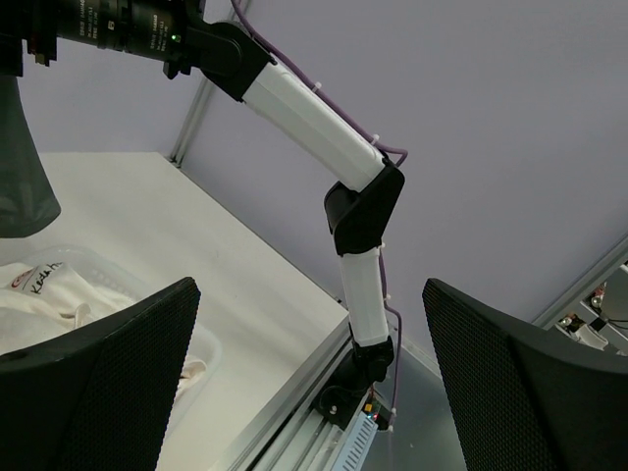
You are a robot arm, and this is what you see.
Straight-line range from the fingertips to the grey cloth near (29, 205): 41 cm.
